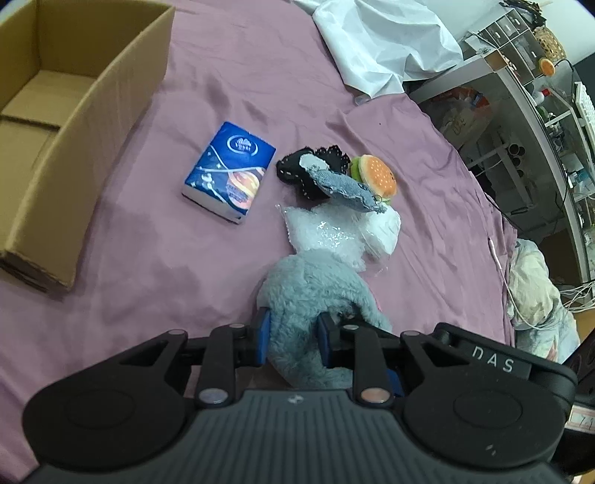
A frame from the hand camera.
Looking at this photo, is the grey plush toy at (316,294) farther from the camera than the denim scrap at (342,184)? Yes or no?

No

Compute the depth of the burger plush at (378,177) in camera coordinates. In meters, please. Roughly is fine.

0.26

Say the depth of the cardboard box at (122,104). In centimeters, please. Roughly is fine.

13

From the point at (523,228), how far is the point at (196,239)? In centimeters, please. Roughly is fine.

138

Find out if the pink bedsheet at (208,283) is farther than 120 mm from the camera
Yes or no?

Yes

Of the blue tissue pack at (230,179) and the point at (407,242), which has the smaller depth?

blue tissue pack at (230,179)

